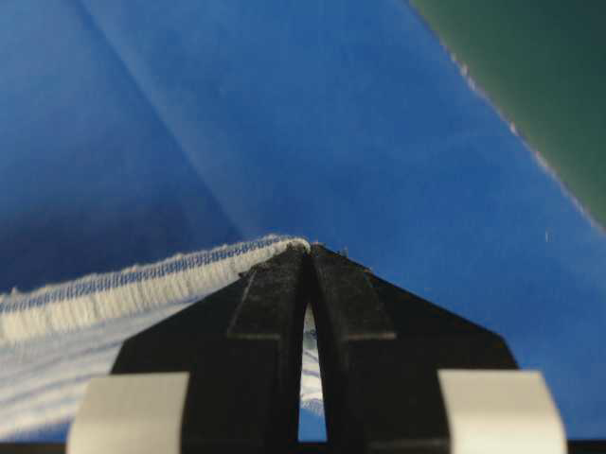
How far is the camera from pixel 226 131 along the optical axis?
364 mm

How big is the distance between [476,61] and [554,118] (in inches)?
2.31

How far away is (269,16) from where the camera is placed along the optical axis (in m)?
0.394

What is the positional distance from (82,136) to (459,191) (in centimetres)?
22.3

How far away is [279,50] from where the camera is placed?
1.262 feet

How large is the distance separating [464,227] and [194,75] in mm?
186

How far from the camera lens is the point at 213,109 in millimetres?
370

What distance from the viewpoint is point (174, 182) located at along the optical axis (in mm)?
353

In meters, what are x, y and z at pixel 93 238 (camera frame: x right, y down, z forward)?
(-0.115, 0.001, 0.341)

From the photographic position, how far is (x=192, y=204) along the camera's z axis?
348 mm

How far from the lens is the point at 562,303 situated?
327 mm

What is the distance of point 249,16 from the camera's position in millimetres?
394

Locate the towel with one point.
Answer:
[105, 298]

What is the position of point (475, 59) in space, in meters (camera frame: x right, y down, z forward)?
(0.109, -0.110, 0.378)
